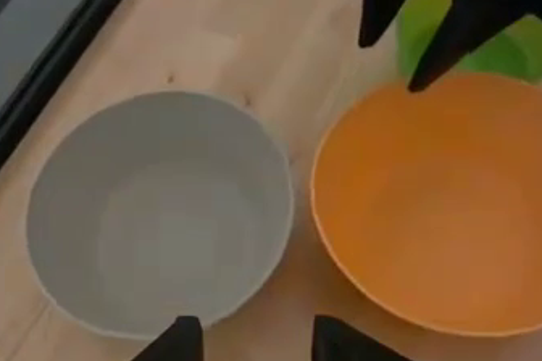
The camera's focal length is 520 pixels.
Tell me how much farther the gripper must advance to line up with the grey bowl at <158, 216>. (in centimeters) 27.0
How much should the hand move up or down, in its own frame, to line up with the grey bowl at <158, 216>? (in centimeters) 5.0 down
